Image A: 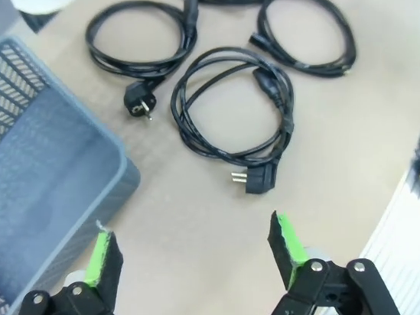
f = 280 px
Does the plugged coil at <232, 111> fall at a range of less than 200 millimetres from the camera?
no
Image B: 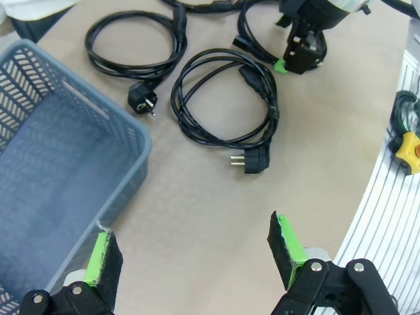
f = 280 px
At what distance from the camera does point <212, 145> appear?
382 millimetres
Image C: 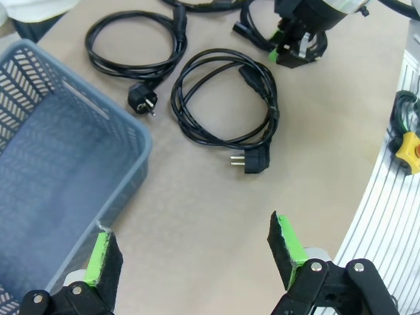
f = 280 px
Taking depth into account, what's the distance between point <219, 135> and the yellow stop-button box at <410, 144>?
498 millimetres
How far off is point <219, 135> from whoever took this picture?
393 millimetres
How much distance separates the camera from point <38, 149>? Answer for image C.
350 millimetres
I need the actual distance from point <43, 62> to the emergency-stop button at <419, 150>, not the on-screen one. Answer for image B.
748 millimetres
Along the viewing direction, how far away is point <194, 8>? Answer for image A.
349 millimetres
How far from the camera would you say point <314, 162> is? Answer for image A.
354 millimetres
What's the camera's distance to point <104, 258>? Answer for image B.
110 millimetres
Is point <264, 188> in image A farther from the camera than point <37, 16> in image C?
no
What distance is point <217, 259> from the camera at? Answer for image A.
326 millimetres
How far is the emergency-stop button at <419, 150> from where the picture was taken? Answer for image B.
528 millimetres
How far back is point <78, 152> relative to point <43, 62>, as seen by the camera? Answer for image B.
81 millimetres
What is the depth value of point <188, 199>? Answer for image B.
368 millimetres
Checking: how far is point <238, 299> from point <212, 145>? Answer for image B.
217 millimetres
